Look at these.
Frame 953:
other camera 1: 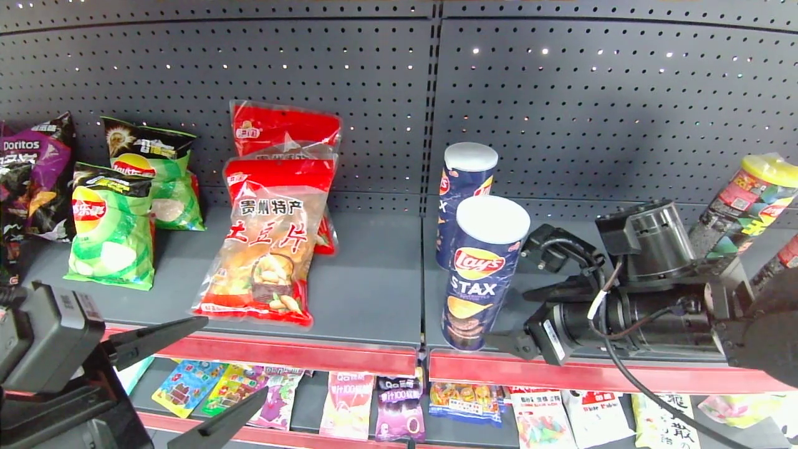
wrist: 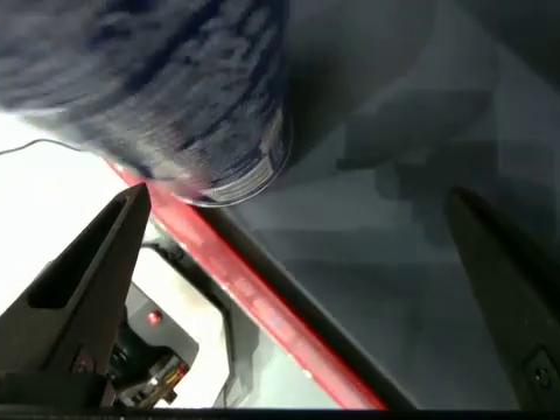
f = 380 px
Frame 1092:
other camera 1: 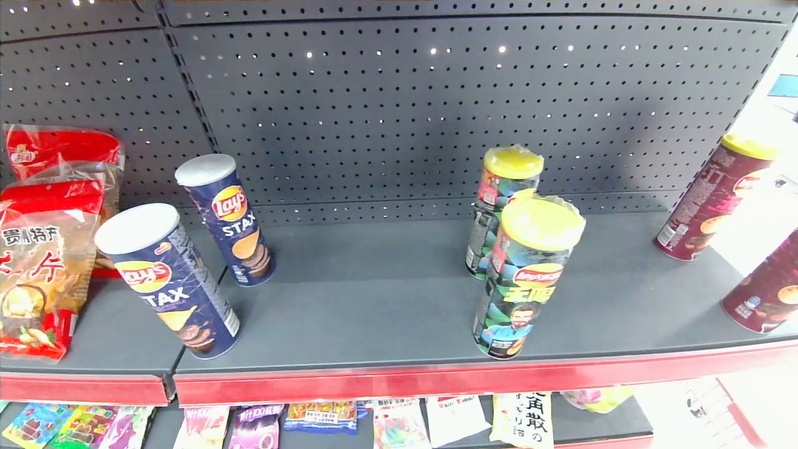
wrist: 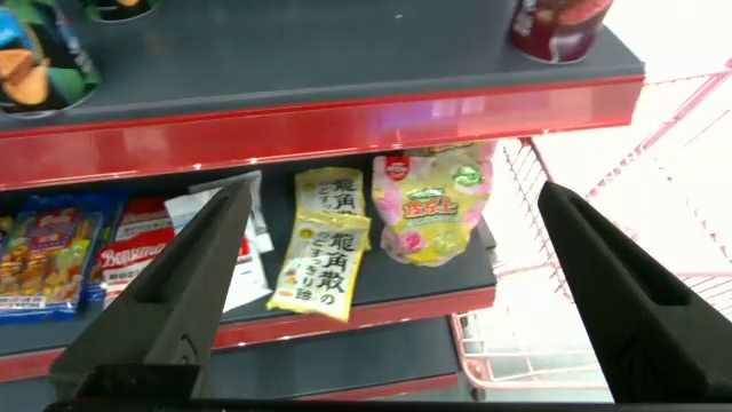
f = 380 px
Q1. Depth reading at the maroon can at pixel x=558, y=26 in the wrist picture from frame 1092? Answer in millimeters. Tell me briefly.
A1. 284 mm or so.

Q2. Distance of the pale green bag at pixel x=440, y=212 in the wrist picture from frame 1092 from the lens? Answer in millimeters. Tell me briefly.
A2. Looks like 582 mm.

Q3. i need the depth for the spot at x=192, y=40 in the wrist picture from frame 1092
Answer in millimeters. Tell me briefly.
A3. About 325 mm from the camera.

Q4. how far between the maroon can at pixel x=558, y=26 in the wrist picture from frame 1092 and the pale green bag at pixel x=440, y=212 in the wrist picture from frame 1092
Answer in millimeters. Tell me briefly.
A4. About 332 mm apart.

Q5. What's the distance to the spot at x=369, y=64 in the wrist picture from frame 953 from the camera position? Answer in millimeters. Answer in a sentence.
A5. It's 181 mm away.

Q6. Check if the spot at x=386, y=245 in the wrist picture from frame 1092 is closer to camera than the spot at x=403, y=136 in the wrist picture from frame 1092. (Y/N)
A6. N

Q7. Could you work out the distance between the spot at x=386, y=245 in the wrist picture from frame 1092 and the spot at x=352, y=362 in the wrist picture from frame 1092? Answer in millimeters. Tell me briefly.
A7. Looks like 434 mm.

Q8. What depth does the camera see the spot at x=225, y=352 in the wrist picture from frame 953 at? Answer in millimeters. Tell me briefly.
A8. Roughly 885 mm from the viewpoint.

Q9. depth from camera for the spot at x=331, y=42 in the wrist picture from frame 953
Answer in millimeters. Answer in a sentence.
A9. The spot at x=331, y=42 in the wrist picture from frame 953 sits about 183 mm away.

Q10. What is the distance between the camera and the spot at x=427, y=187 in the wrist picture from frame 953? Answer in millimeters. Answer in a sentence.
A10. That's 174 mm.

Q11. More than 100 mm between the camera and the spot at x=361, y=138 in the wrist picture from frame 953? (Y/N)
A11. Y

